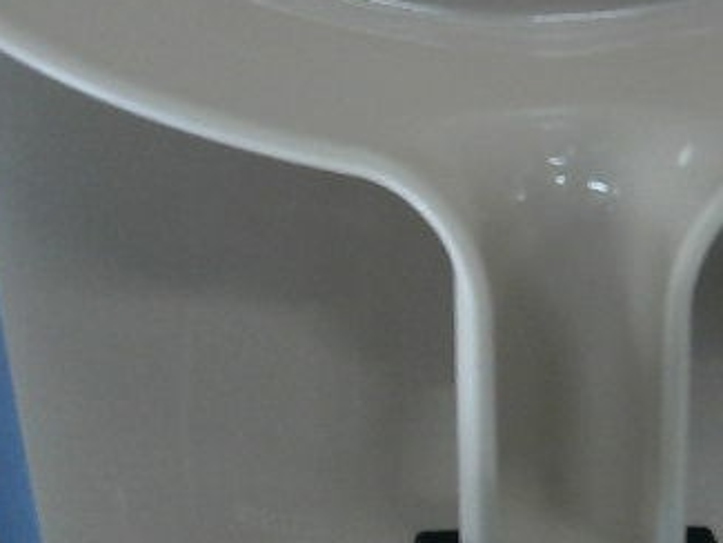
### In the actual world, the spot at x=130, y=219 is how far from the spot at x=521, y=294 in centimetres? Reply in plain English.
Straight line: 8.4 cm.

### In the actual world, the spot at x=537, y=403 is how far from the spot at x=403, y=132 in centimetres? Reply in plain English.
Straight line: 4.6 cm.

### In the actual world, the spot at x=281, y=532 is how far from the spot at x=472, y=38 in centimetres? Reply in plain English.
Straight line: 11.4 cm.

### What distance separates the spot at x=130, y=219 from the camera in centimetres? Reply in plain English.
Somewhere near 20.5 cm.

### For this image, determine the depth of the spot at x=281, y=532. Answer in centimetres. Reply in plain English.
Depth: 22.8 cm.

